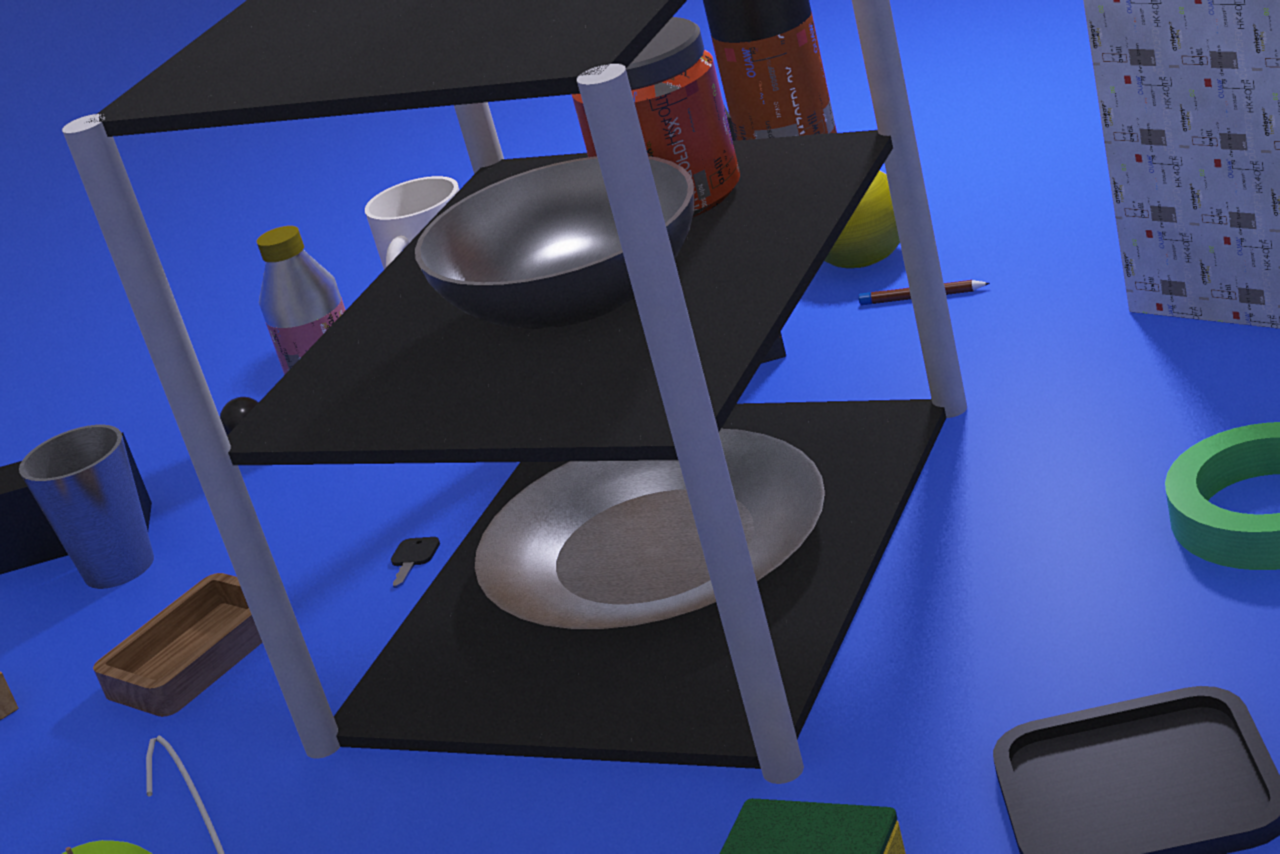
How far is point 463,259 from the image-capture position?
46.63 inches

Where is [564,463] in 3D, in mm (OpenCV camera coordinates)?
(-48, 23, 1394)

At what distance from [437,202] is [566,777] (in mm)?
643

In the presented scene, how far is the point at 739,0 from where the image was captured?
156.0 centimetres

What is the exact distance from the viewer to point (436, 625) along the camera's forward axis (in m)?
1.262

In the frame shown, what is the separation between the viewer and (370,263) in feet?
5.845

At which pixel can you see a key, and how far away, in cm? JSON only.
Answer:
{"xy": [413, 556], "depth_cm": 134.7}

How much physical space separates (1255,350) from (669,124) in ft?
1.318

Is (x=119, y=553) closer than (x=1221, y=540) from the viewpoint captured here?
No

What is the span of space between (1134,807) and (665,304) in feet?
1.034

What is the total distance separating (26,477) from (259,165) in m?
0.739

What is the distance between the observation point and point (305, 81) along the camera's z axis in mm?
997

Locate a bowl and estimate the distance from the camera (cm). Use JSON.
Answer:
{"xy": [543, 242], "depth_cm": 120.6}

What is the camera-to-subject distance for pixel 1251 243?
4.335ft

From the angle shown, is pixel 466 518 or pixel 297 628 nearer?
pixel 297 628

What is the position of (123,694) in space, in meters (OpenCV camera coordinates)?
(-0.302, 0.156, 1.276)

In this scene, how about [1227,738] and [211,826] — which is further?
[211,826]

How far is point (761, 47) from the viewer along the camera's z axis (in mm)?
1575

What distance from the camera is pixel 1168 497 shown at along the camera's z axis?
1167mm
